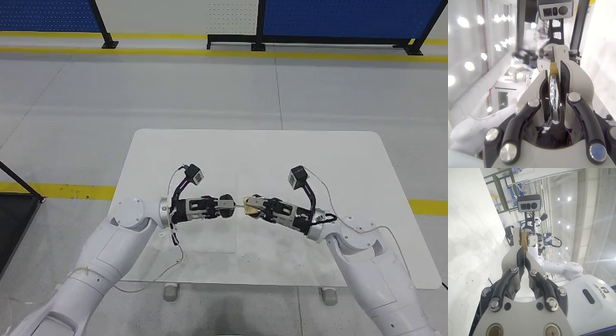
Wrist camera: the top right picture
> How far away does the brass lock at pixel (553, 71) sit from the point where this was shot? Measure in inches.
4.4
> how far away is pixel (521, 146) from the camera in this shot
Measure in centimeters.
6.9
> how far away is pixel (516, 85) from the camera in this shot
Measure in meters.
5.980
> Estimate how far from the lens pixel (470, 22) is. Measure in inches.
181.7
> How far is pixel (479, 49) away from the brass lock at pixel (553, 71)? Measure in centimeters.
584.1
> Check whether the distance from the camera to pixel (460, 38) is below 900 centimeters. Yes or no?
Yes.
